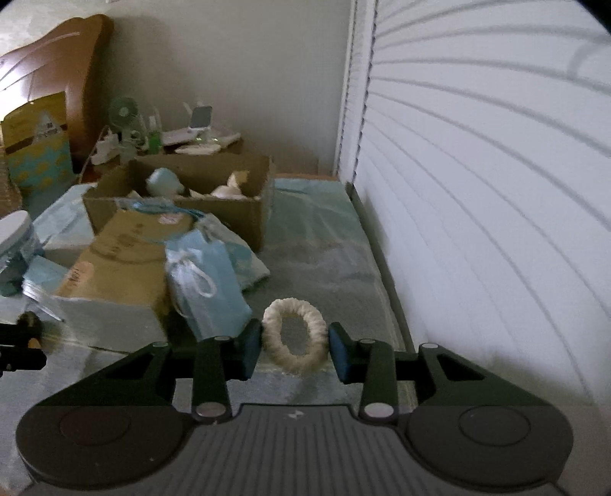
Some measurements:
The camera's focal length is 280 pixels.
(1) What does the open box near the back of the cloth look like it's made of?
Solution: It looks like it's made of brown cardboard.
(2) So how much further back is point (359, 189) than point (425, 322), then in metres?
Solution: 0.251m
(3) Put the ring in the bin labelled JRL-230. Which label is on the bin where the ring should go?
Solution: The ring should go in the bin labelled JRL-230.
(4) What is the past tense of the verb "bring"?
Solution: The past tense of "bring" is "brought".
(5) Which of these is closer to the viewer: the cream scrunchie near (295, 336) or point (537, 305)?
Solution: point (537, 305)
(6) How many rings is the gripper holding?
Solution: Just one.
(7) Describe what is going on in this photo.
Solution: A black gripper is holding a cream, twisted ring above a surface covered with a grey-blue cloth. Behind it are boxes, light blue face masks and a jar, with a white slatted panel along the right side. A brown headboard-like piece and a small green fan are visible in the background.
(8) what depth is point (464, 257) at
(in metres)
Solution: 0.163m
